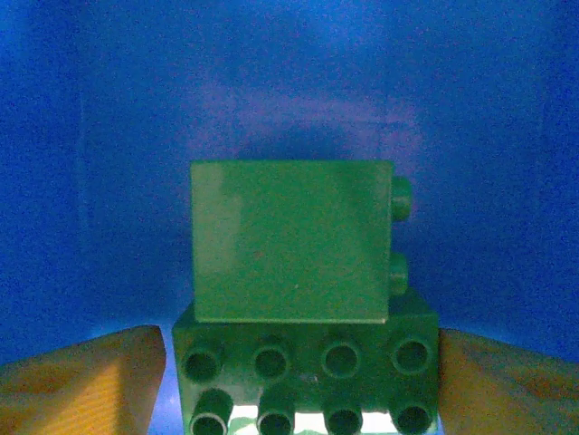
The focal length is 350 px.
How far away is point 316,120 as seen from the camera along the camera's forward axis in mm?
95

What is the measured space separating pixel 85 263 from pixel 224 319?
5.6 centimetres

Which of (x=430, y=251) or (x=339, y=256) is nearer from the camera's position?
(x=339, y=256)

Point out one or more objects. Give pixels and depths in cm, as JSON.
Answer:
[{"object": "oblong green brick", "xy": [307, 362], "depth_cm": 8.1}]

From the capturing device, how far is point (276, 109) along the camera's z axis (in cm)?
9.5

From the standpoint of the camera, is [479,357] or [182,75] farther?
[182,75]

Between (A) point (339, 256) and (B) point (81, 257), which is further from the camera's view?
(B) point (81, 257)

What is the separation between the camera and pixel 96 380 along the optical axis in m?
0.06

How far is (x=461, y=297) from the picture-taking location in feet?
0.33

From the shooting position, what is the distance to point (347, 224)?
0.216 ft

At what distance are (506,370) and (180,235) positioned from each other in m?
0.08

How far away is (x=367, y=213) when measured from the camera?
66 mm

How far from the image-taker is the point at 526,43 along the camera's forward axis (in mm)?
91

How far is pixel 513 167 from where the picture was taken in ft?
0.31

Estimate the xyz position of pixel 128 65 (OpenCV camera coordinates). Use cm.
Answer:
(-4.3, -4.0, 9.3)

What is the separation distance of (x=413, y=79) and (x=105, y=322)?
11.2 cm

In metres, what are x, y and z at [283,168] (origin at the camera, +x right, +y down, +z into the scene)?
(-0.001, -0.009, 0.065)

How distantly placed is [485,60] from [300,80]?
0.05 meters
